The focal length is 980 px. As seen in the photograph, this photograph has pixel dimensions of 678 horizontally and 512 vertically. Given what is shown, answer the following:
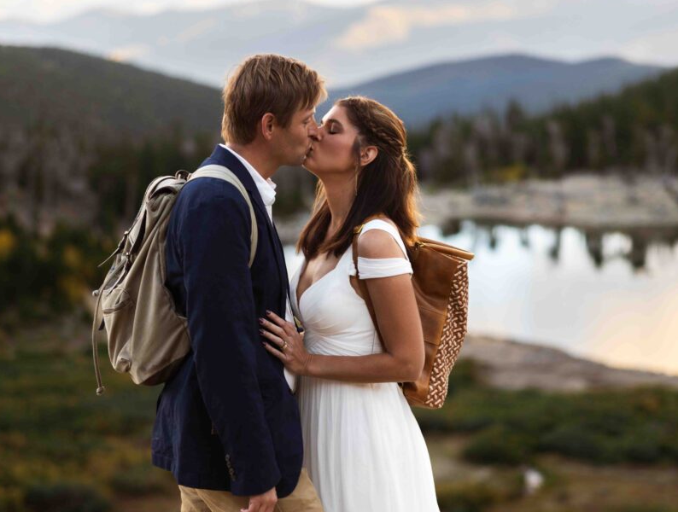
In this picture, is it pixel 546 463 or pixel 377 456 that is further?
pixel 546 463

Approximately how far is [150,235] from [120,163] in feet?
180

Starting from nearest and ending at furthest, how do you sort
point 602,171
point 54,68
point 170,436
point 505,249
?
point 170,436, point 505,249, point 54,68, point 602,171

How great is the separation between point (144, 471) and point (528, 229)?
4628 cm

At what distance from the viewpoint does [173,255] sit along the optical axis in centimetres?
232

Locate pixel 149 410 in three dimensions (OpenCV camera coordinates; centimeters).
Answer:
(-336, 274, 1733)

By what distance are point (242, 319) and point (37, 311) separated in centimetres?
2450

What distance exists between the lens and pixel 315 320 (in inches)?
105

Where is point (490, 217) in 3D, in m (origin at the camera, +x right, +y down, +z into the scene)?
(9.99, -2.56, 65.22)

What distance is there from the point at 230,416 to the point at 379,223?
711 millimetres

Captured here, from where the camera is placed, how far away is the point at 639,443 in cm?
1486

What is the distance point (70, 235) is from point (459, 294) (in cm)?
3004

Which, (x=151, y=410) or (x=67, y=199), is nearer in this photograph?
(x=151, y=410)

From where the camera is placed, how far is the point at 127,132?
66986 mm

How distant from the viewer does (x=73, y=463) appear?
1357cm

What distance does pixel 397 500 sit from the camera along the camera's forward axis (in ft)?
8.72

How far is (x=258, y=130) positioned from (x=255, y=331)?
0.50 m

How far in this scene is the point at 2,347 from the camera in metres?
22.0

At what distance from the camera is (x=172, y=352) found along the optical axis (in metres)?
2.33

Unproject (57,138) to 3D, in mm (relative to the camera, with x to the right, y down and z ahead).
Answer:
(-15685, -6548, 54351)

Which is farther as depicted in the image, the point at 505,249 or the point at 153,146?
the point at 153,146

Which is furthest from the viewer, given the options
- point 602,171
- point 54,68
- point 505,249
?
point 602,171

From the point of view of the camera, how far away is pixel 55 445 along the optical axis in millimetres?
14365
